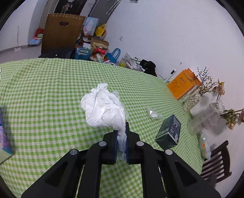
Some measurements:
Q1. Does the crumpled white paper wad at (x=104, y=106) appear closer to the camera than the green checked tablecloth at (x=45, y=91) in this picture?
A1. Yes.

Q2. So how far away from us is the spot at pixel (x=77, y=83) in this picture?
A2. About 27.2 cm.

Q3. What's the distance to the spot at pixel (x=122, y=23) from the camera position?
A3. About 133.5 cm.

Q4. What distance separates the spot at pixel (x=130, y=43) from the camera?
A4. About 122.5 cm.

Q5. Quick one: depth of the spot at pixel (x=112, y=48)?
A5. About 159.5 cm.

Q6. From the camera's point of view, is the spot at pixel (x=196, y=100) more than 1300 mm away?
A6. No.

